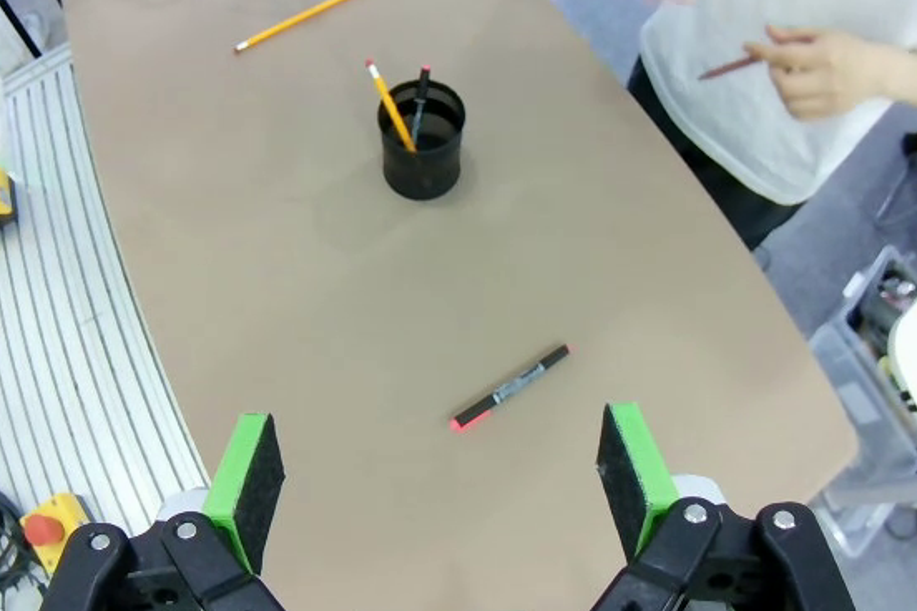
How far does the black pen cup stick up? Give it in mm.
92mm

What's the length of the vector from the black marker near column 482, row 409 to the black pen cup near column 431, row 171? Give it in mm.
229mm

